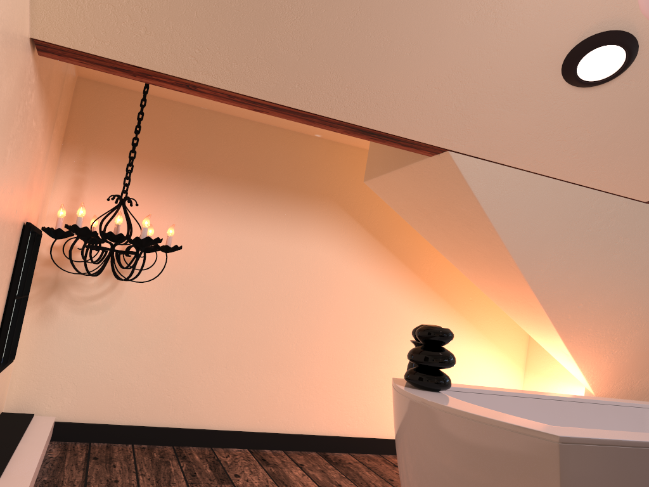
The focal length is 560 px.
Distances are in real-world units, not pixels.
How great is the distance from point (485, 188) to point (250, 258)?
1.48 m

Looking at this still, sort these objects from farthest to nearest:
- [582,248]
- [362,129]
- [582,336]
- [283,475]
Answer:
[582,336], [283,475], [582,248], [362,129]

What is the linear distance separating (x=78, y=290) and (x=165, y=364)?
23.8 inches

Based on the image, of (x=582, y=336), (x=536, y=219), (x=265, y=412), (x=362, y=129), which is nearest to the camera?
(x=362, y=129)

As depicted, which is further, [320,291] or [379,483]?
[320,291]

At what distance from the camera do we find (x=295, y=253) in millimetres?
3405

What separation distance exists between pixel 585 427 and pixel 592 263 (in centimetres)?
92

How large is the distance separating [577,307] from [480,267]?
0.55 metres

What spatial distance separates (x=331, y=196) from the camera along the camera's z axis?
351 cm

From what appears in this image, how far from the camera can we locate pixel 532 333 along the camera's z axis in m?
3.29

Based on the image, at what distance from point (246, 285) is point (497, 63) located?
1912mm

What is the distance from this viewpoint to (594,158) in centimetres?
234

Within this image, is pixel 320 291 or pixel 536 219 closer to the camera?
pixel 536 219

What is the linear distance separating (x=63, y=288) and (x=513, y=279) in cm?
233

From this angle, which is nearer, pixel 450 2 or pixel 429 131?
pixel 450 2

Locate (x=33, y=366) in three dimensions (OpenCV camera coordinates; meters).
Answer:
(-1.50, 0.52, 2.89)

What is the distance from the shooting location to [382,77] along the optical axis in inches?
76.0

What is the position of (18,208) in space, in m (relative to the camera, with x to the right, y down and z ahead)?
(-1.15, -0.22, 2.12)

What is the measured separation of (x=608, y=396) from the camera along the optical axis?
3557 millimetres

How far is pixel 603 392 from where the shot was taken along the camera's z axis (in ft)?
11.6

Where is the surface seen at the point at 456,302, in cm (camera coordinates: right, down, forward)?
(90, 25, 381)

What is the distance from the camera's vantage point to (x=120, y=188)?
3.06 metres

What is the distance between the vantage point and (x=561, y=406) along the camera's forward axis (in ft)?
7.11
